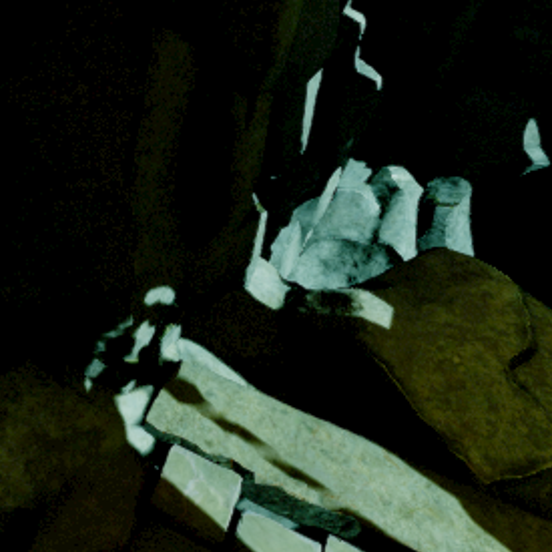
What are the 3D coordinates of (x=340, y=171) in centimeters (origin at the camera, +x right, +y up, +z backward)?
(153, 270, -1672)

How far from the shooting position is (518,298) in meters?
8.38

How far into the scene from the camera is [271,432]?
21.9 feet

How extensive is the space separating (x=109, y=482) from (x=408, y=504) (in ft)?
8.68

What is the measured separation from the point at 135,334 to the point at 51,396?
1012 millimetres

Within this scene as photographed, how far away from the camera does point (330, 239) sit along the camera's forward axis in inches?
744

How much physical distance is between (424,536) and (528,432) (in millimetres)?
1605

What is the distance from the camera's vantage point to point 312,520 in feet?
21.3

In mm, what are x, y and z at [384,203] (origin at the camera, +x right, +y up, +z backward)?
(2794, 2079, -18464)

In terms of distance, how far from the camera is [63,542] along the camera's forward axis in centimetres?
565

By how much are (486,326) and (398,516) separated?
2.48 m

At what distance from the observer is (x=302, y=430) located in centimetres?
677

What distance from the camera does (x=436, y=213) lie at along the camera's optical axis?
1824cm

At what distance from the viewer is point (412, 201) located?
724 inches

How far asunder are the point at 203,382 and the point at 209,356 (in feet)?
2.09

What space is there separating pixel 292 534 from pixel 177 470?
42.8 inches

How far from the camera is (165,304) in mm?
6883

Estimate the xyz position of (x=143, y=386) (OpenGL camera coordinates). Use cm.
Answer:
(-138, -110, -673)
